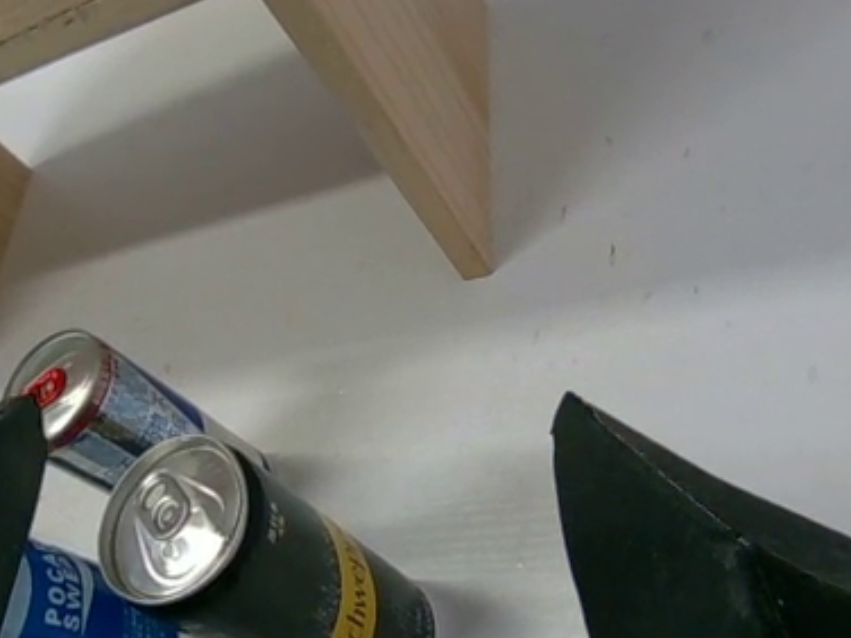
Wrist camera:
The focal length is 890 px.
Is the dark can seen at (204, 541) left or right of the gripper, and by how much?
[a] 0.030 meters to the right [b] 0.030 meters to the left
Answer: [b] 0.030 meters to the left
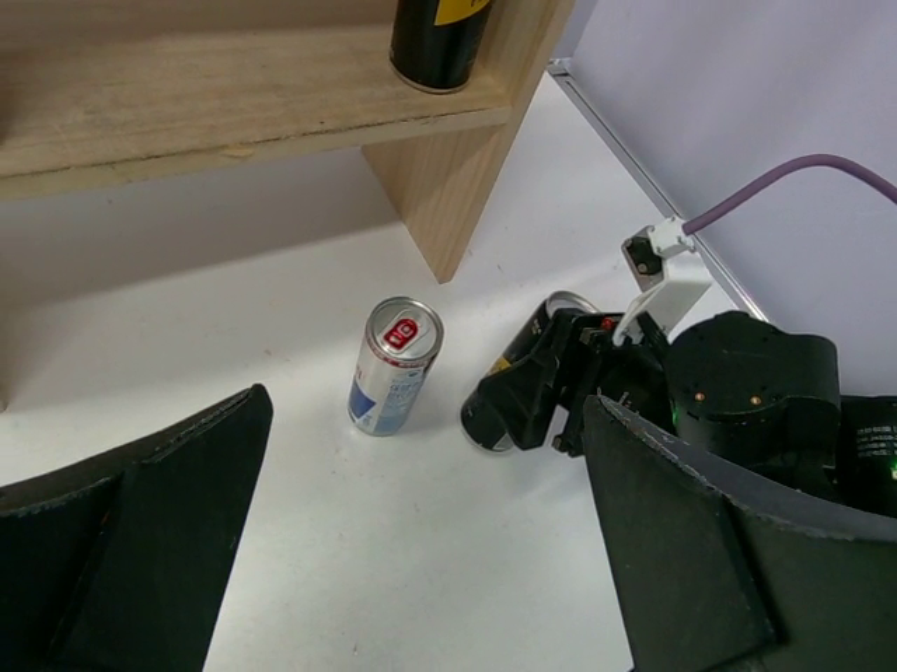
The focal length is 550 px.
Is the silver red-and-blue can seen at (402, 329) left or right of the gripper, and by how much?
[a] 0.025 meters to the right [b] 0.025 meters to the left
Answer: [b] 0.025 meters to the left
